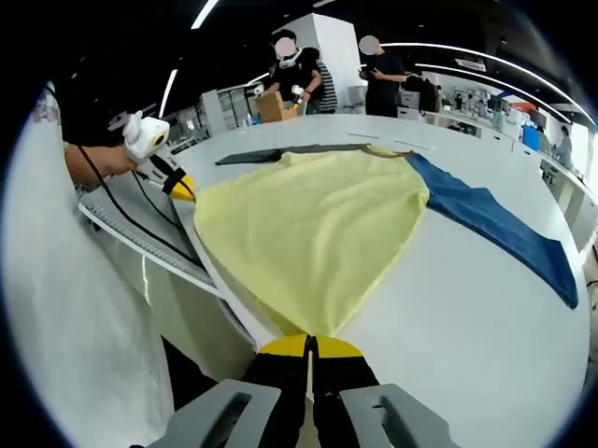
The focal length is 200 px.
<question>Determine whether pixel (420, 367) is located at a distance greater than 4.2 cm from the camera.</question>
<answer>yes</answer>
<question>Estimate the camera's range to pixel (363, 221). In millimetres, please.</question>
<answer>219 mm</answer>
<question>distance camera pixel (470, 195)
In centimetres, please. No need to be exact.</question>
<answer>23 cm</answer>
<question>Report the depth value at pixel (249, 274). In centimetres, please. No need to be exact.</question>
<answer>19 cm</answer>
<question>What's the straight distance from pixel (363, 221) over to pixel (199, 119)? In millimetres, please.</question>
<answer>6381 mm</answer>
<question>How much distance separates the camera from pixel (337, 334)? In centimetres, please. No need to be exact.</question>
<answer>13 cm</answer>
